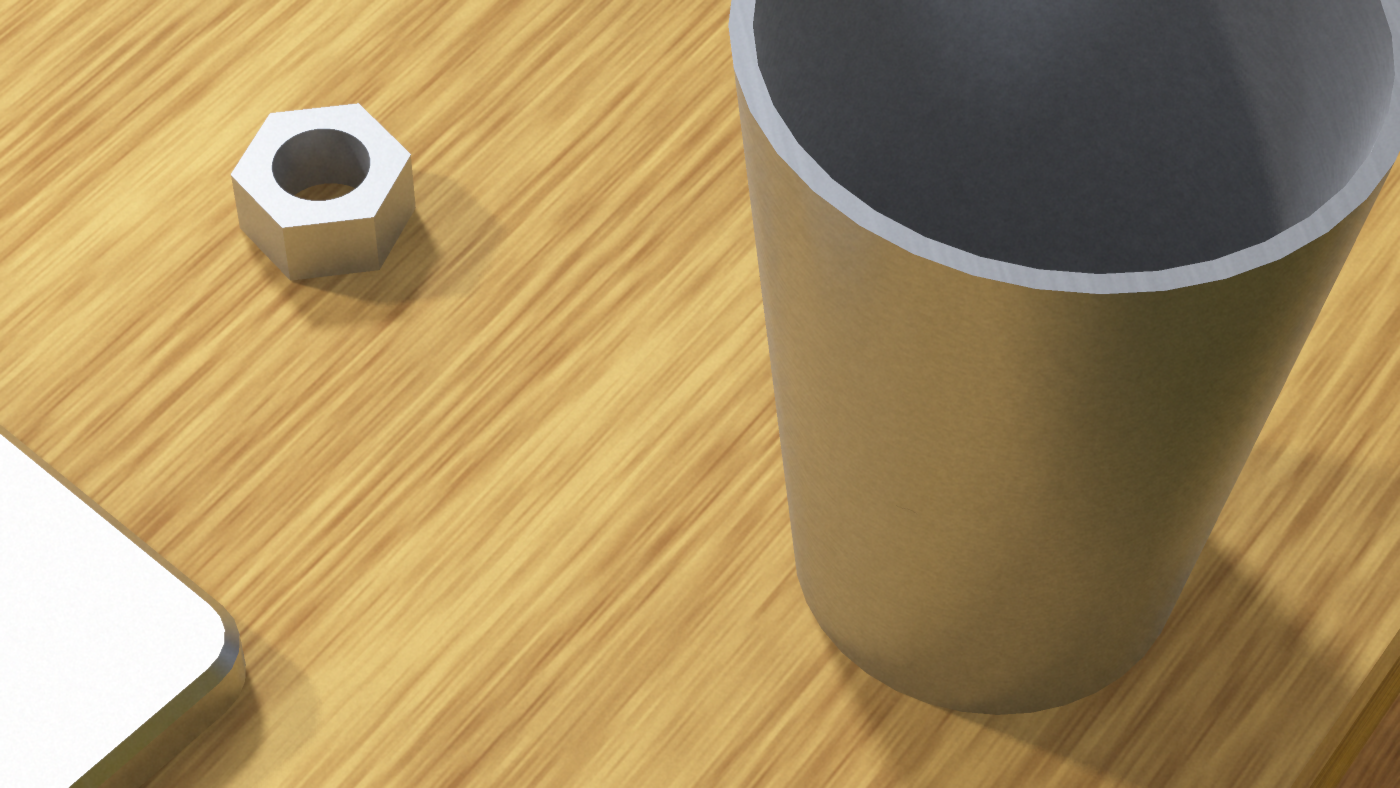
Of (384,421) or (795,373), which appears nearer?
(795,373)

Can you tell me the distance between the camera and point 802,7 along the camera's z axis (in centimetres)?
37.4

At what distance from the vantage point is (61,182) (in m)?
0.48

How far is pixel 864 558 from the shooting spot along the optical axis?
395 mm

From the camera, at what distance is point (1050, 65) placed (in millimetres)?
403

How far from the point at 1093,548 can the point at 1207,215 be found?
57mm

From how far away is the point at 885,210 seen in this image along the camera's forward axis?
0.42 meters

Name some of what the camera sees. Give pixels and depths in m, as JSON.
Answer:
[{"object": "nut", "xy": [317, 160], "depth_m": 0.478}]

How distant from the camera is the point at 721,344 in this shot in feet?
1.52

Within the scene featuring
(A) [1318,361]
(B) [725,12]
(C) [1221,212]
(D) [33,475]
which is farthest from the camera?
(B) [725,12]

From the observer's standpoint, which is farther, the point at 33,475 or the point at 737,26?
the point at 33,475

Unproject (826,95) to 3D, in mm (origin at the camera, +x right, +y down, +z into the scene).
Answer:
(17, -41, 390)

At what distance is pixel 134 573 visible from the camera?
41.9cm

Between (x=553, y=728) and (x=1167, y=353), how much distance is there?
124mm

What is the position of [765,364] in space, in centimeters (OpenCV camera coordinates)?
(1.1, -0.5, 46.0)

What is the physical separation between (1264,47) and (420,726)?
155 millimetres

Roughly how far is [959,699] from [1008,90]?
0.09 meters

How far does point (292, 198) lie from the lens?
1.517 feet
